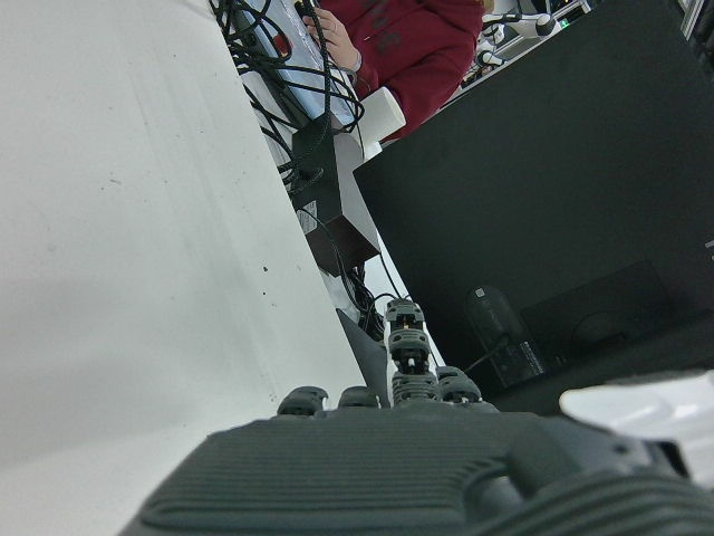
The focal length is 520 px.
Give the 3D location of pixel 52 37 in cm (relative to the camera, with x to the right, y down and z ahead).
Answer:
(-17.6, -13.5, 29.7)

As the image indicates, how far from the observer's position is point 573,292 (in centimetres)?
47.2

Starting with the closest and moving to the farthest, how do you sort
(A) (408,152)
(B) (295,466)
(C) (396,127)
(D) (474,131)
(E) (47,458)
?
(B) (295,466)
(E) (47,458)
(D) (474,131)
(A) (408,152)
(C) (396,127)

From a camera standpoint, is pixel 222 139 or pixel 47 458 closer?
pixel 47 458

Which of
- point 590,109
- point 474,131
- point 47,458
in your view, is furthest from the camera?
point 474,131

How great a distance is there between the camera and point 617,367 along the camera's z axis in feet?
1.36

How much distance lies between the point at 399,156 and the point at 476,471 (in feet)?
1.67

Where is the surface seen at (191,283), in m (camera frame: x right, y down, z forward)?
(-0.097, 0.007, 0.301)

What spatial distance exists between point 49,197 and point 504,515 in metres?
0.25

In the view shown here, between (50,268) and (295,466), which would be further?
(50,268)

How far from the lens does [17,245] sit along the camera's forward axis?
0.22 meters

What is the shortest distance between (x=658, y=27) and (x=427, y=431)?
0.47 m

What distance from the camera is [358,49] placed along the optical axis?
1097 millimetres

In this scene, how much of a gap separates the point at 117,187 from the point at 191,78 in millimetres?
163

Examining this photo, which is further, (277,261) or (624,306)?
(624,306)

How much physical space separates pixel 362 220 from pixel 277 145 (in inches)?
4.98

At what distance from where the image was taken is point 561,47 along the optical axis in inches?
18.17

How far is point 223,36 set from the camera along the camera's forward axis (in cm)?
51.2

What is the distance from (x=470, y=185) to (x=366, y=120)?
45.9 centimetres

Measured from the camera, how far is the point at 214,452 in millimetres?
80

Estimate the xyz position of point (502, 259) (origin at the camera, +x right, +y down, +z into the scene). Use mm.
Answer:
(139, -12, 499)

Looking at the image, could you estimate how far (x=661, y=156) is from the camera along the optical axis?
424 mm

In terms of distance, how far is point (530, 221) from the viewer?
483 millimetres
